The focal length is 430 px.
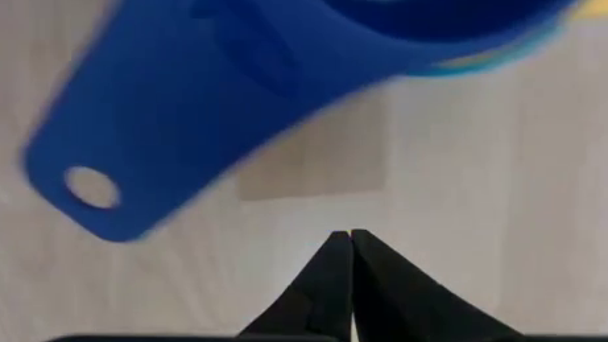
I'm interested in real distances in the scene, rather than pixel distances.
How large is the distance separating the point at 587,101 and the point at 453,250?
0.07 metres

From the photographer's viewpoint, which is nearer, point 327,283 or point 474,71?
point 327,283

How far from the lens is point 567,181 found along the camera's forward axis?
149 millimetres

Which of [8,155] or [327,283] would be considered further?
[8,155]

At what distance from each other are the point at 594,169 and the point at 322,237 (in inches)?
3.89

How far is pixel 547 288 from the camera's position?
159 millimetres

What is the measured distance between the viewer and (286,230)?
139 mm

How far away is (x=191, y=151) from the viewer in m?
0.12

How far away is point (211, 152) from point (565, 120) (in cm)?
11.7

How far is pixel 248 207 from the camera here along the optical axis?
0.14m

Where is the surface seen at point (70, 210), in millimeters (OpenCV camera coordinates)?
(-70, 12, 128)

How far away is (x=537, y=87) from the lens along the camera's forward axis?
0.14 m

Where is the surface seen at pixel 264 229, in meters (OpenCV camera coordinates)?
(-0.013, 0.019, 0.138)

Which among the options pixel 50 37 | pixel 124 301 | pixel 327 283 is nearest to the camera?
pixel 327 283

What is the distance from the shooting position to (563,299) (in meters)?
0.16

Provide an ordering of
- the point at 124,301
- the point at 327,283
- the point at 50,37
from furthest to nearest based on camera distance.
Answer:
the point at 124,301 > the point at 50,37 > the point at 327,283

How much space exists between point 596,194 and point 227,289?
0.13m

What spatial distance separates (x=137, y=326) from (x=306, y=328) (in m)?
0.10

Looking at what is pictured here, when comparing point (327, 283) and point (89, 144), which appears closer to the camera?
point (327, 283)

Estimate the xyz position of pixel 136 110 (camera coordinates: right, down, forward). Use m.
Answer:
(-0.047, -0.017, 0.121)

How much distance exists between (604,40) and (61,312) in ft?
0.64

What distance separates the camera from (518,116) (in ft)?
0.46

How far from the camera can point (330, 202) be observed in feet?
0.46
